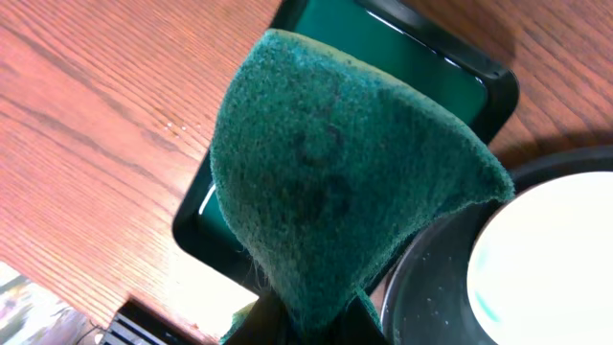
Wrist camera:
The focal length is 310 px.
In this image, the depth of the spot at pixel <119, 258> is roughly 34.7 centimetres.
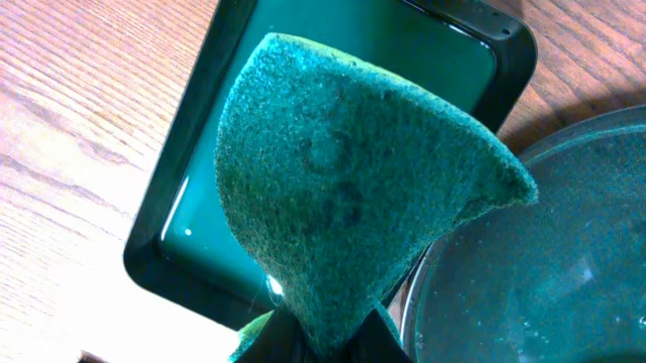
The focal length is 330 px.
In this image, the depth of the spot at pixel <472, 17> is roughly 20.4 centimetres.
